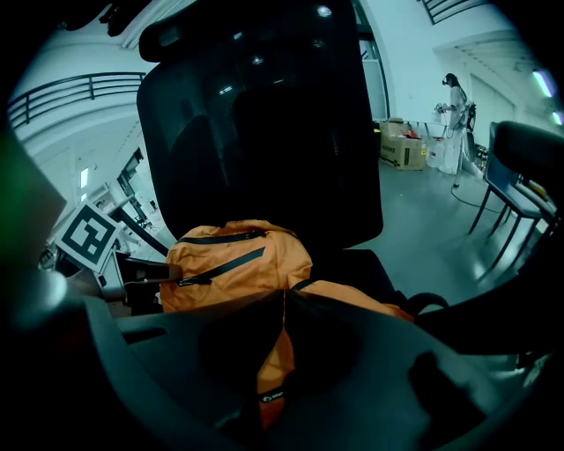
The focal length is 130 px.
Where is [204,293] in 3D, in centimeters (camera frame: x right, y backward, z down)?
(-13.1, -18.4, 11.3)

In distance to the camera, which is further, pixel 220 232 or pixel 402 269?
pixel 402 269

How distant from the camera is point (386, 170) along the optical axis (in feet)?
5.278

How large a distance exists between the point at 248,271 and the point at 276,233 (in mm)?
79

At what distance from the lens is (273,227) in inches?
9.60

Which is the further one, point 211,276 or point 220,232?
point 220,232

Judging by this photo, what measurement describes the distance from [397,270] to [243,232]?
2.904 feet

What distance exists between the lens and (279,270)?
20.5 cm

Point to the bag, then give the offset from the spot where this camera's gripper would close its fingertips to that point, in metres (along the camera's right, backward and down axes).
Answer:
(233,265), offset (-0.079, -0.099, 0.014)

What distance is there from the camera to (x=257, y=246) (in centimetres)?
22.2

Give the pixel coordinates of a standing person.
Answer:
(457, 106)

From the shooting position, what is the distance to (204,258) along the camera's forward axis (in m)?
0.214

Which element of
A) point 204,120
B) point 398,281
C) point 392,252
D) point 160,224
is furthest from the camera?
point 160,224

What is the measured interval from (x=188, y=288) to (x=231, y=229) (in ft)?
0.433

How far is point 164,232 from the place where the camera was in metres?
1.946

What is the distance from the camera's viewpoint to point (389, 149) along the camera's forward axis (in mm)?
1626

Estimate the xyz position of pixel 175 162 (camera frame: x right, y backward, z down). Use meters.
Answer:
(-0.220, -0.209, -0.126)

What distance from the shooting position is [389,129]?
4.831ft

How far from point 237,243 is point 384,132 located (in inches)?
105.53
